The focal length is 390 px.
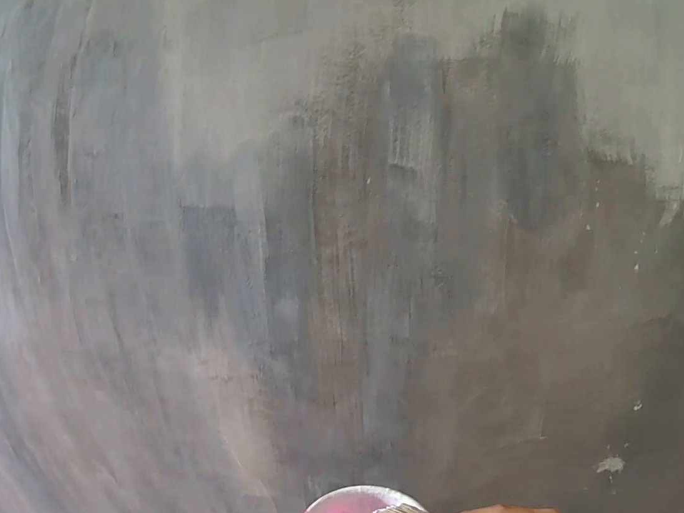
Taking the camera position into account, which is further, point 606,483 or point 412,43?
point 606,483

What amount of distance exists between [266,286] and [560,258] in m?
0.382

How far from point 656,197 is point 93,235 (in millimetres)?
798

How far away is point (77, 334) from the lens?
1.643 ft

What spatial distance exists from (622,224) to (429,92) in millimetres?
319

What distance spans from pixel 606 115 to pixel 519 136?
135mm

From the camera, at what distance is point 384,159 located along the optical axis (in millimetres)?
427

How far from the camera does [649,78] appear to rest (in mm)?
367

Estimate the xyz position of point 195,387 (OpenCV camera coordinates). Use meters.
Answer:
(-0.224, 0.183, 0.519)

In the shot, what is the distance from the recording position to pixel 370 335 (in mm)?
486

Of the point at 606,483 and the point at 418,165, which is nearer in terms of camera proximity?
the point at 418,165

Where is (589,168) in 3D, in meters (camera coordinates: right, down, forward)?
(0.311, -0.123, 0.414)

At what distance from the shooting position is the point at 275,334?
49.0 cm

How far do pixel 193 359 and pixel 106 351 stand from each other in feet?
0.522

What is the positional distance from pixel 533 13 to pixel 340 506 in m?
0.618

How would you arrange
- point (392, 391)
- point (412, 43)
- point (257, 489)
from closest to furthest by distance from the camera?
point (412, 43) → point (392, 391) → point (257, 489)

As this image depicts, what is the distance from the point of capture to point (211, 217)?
453 mm

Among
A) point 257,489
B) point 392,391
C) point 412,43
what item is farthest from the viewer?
point 257,489

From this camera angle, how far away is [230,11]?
1.265ft

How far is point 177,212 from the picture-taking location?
1.487ft

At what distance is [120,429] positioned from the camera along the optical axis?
21.43 inches

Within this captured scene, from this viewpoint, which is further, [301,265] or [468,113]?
[301,265]

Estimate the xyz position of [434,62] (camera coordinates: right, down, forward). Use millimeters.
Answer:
(96, -226, 395)
